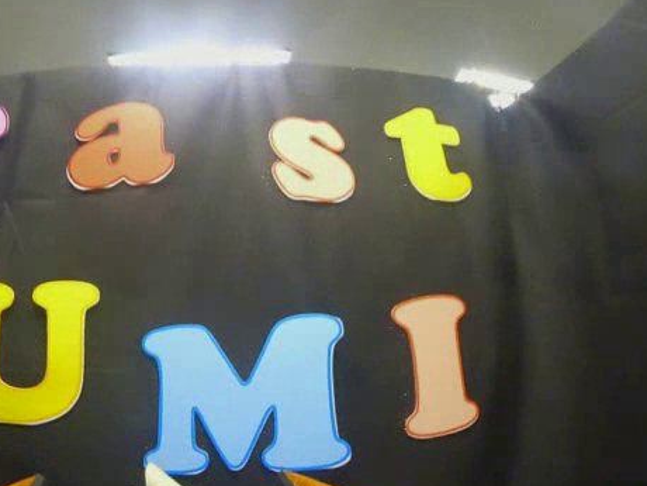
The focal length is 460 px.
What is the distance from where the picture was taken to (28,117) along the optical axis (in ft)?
2.927

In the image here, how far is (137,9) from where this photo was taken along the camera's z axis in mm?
2384

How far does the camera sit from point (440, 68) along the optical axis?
125.75 inches

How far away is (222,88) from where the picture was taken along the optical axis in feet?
3.406

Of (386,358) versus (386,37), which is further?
(386,37)

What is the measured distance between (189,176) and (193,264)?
222 millimetres

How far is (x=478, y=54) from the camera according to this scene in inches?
117.37

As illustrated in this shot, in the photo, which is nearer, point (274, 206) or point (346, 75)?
point (274, 206)

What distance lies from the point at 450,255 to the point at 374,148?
0.304 metres

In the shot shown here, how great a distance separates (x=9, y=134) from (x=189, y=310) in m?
0.647

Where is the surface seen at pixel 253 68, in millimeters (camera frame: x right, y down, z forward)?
(-142, -502, 1081)

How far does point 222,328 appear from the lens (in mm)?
776

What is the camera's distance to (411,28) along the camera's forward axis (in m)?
2.762

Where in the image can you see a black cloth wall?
[599,323]

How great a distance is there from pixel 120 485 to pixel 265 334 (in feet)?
1.307

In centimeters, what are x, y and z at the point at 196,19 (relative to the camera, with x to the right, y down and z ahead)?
(-67.0, -165.7, 256.4)

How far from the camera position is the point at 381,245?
88.6 centimetres
